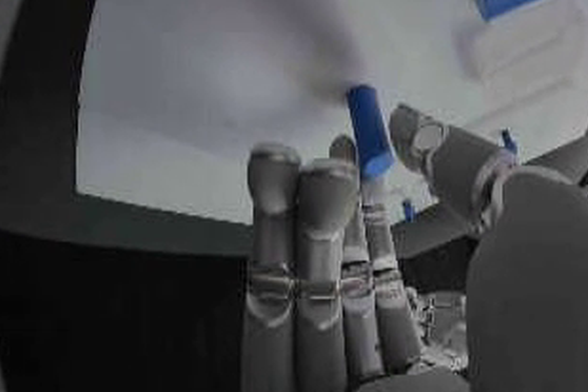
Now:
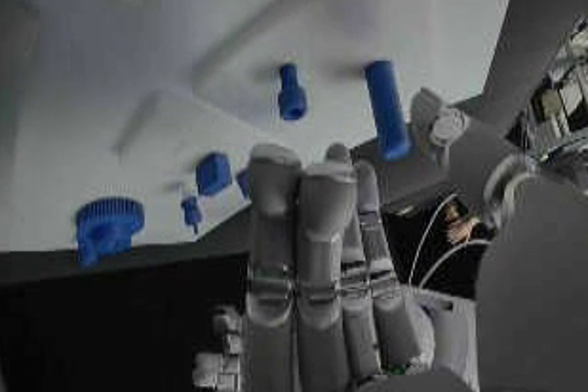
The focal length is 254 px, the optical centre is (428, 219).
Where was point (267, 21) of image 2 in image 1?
[504, 109]
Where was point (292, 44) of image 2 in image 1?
[510, 119]
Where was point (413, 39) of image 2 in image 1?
[556, 114]
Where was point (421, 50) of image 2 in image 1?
[557, 118]
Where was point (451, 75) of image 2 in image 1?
[568, 128]
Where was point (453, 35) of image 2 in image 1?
[574, 109]
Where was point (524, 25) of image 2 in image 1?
out of view
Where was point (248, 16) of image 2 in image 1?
[498, 106]
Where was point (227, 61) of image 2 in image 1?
[479, 124]
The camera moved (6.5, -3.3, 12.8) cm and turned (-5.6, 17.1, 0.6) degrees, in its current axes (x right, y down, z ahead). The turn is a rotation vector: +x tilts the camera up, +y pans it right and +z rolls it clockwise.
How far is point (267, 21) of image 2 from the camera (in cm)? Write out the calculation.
Same point in image 1: (504, 109)
Lens distortion: too large to triangulate
Depth by eye ≈ 7.6 cm
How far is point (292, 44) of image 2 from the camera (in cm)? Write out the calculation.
Same point in image 1: (510, 119)
Lens distortion: too large to triangulate
Depth by eye ≈ 9.0 cm
